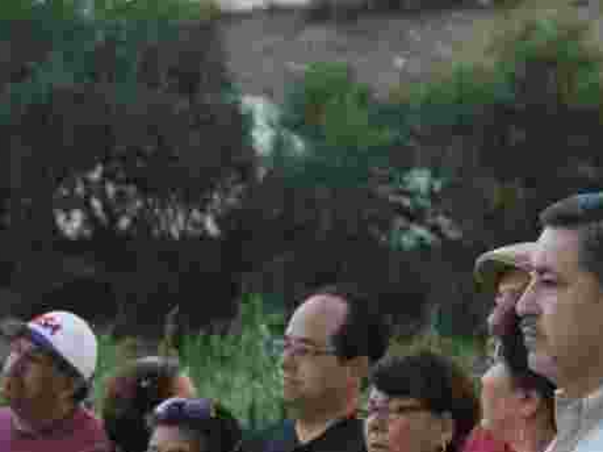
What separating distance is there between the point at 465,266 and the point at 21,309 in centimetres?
828

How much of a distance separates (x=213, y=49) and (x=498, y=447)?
38335 mm

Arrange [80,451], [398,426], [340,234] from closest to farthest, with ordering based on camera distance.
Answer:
[398,426] → [80,451] → [340,234]

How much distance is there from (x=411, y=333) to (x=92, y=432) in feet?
83.8

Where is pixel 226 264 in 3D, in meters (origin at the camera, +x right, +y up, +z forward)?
(-1.41, -0.73, 40.82)

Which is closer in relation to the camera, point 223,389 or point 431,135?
point 223,389

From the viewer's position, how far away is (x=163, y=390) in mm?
6917

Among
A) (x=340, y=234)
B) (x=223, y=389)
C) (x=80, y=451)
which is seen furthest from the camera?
(x=340, y=234)

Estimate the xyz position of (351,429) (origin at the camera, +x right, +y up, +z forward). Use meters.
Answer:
(0.13, -0.54, 5.73)

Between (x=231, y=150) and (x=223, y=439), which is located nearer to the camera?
(x=223, y=439)

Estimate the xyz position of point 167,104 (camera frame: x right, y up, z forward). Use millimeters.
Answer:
(-2492, 2261, 40278)

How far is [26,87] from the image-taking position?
40.5 m

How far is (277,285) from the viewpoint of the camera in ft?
126

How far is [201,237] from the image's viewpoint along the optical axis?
40.8m

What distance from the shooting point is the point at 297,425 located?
5811 millimetres

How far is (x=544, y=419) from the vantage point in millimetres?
4790

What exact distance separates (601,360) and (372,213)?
119 feet

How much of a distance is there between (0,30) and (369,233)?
28.2 ft

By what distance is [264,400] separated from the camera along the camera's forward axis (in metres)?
12.4

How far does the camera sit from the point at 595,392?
4085 mm

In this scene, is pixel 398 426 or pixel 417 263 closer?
pixel 398 426

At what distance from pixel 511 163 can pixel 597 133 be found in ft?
5.47

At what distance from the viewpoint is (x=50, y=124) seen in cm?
3998
